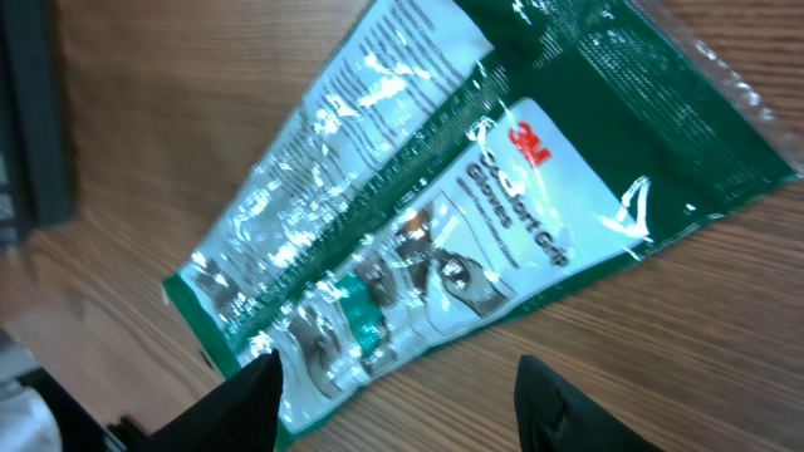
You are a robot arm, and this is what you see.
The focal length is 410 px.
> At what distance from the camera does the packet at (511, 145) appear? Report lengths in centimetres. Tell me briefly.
Close to 14.2cm.
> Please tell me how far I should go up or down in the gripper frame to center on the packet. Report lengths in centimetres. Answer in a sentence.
You need 3.7cm up.
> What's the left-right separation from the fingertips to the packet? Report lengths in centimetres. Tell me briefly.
4.0cm to the right to line up with the packet.
